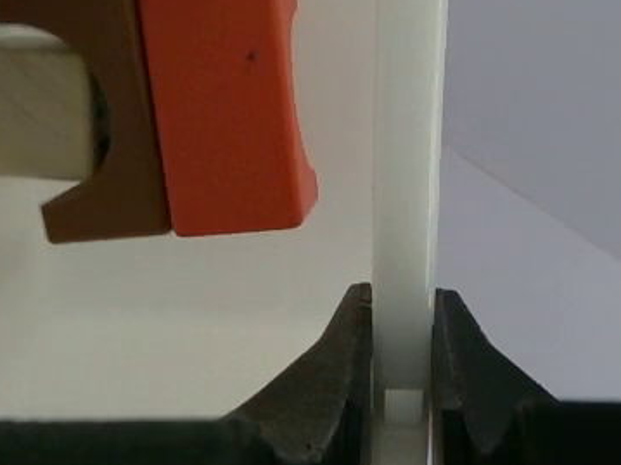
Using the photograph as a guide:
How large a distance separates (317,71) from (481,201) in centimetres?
31.8

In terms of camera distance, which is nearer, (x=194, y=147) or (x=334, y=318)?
(x=334, y=318)

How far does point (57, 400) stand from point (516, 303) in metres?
0.349

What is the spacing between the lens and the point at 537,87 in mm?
449

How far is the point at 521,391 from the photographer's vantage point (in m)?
0.081

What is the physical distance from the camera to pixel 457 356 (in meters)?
0.096

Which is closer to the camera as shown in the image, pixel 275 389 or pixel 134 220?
pixel 275 389

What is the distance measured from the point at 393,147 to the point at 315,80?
90 millimetres

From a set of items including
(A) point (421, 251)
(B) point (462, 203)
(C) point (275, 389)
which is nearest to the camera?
(C) point (275, 389)

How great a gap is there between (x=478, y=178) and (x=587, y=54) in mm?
115

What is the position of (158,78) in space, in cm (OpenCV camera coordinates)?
(-3.7, -3.8, 17.1)

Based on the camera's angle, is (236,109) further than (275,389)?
Yes

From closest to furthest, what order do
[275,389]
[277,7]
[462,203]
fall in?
1. [275,389]
2. [277,7]
3. [462,203]

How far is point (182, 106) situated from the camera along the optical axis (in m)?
0.172

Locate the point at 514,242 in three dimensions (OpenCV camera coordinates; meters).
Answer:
(0.151, 0.008, 0.489)

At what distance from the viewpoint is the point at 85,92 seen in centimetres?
17.7

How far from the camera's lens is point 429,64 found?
4.19 inches

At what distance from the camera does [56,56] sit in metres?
0.176

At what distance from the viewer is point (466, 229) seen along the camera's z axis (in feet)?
1.621

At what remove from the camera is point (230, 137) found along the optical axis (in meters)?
0.173

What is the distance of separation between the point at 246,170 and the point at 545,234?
361 millimetres

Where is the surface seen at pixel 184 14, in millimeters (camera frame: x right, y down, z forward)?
(-30, -53, 167)

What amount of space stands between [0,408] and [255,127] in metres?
0.140
